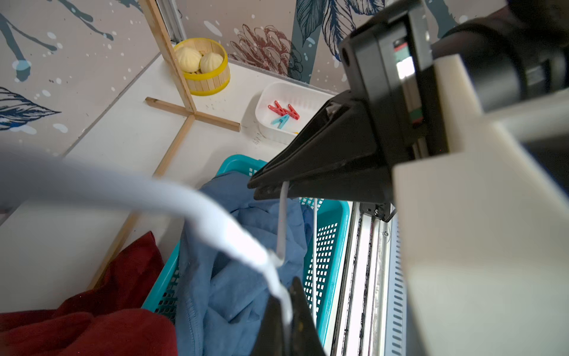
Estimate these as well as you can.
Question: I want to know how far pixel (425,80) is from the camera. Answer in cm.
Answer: 7.8 cm.

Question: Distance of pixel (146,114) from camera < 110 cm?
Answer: Yes.

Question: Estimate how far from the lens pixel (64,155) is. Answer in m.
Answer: 0.514 m.

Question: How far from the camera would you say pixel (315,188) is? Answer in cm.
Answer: 11.0 cm.

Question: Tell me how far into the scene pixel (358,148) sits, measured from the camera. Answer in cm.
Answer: 9.2 cm.

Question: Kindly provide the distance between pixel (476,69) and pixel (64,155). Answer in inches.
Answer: 30.6 in.

